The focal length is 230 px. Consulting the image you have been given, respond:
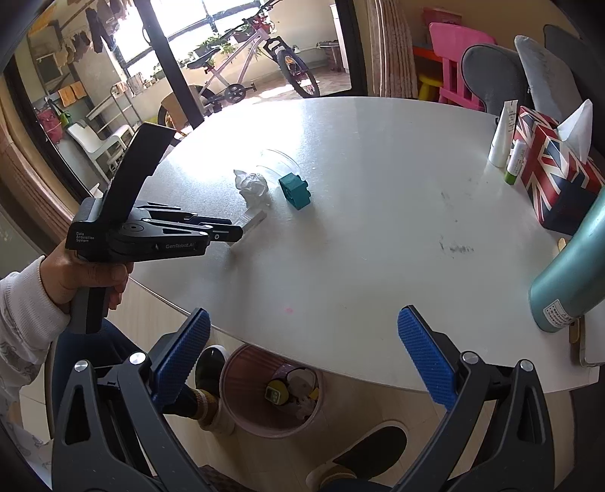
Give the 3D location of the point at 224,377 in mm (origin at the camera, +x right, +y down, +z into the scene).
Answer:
(-159, 268, 400)

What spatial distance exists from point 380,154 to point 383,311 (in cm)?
22.9

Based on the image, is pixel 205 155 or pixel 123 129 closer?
pixel 205 155

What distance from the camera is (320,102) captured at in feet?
1.538

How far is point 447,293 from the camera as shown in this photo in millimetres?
176

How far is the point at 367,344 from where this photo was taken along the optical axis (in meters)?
0.172

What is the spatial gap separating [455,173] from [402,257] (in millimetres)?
161

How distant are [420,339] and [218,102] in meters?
1.760

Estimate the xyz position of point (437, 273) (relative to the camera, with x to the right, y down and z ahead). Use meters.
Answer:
(0.125, 0.026, 0.189)

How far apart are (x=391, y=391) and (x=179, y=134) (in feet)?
6.353

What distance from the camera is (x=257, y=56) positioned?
6.313ft

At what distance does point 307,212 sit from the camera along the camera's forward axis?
0.270m

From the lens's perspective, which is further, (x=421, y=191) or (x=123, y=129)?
(x=123, y=129)

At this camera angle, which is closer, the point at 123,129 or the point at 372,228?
the point at 372,228

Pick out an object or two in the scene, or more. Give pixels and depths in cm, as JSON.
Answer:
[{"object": "pink plastic waste bin", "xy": [242, 412], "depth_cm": 38.2}]

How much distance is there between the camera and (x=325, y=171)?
30.8 cm

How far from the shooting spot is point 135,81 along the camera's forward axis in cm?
176.8

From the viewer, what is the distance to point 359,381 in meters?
0.158
